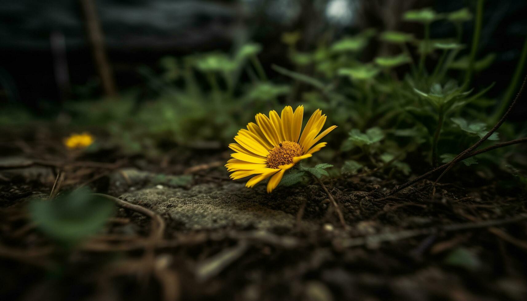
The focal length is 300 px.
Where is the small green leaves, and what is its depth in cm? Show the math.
Pixel: (72, 215)
Opposite edges: (33, 219), (114, 211)
Size in the image = √((114 - 33)² + (219 - 211)²) = 81 px
Physical size ≈ 2.4 cm
Depth = focal length × physical size / size in the image = 300 × 2.4 / 81 = 8.9 cm
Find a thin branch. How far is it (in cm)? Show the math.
Pixel: (333, 202)
Opposite edges: (314, 175), (345, 228)
Size in the image = √((345 - 314)² + (228 - 175)²) = 61 px
Physical size ≈ 2.5 cm
Depth = focal length × physical size / size in the image = 300 × 2.5 / 61 = 12.3 cm
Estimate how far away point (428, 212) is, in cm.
12.2
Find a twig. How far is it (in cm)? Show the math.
Pixel: (144, 211)
Opposite edges: (92, 193), (164, 230)
Size in the image = √((164 - 92)² + (230 - 193)²) = 81 px
Physical size ≈ 3.2 cm
Depth = focal length × physical size / size in the image = 300 × 3.2 / 81 = 11.9 cm
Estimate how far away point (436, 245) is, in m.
0.104
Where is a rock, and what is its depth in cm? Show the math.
Pixel: (219, 206)
Opposite edges: (121, 197), (308, 222)
Size in the image = √((308 - 121)² + (222 - 197)²) = 189 px
Physical size ≈ 8.7 cm
Depth = focal length × physical size / size in the image = 300 × 8.7 / 189 = 13.8 cm
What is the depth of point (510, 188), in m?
0.142
